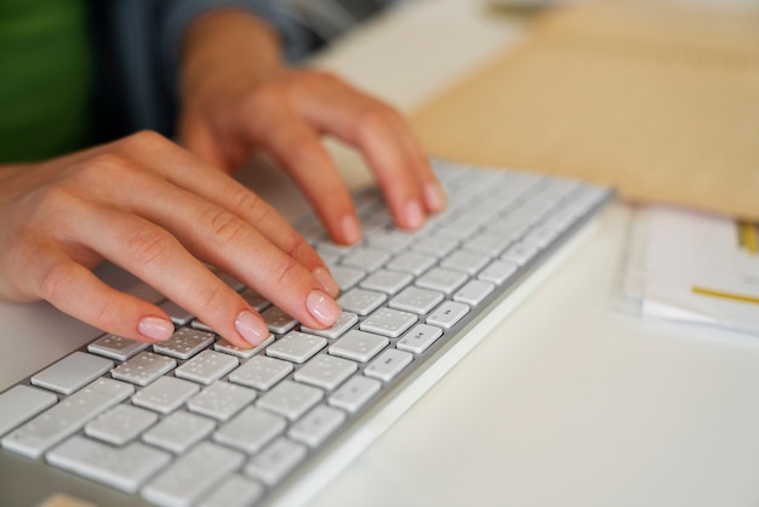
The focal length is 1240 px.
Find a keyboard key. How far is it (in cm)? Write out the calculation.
Pixel: (109, 462)
Edge pixels: (46, 455), (163, 467)
Span in pixels = sqrt((163 - 46)**2 + (467 - 455)**2) = 118 px
True span ~ 2.8 cm
Distance = focal length * true span / span in pixels = 1240 * 2.8 / 118 = 29.4 cm
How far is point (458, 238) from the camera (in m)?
0.39
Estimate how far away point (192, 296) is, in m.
0.34
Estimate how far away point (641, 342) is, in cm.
35.5
